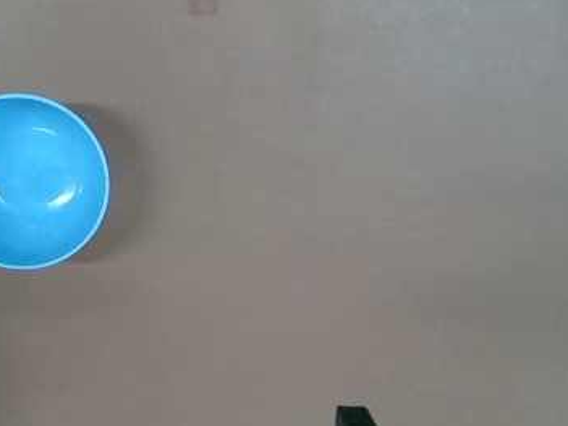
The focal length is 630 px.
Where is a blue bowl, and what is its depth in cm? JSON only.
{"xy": [20, 169], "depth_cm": 51.9}
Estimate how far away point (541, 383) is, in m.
0.571
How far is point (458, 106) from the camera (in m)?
0.530
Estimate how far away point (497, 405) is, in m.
0.573
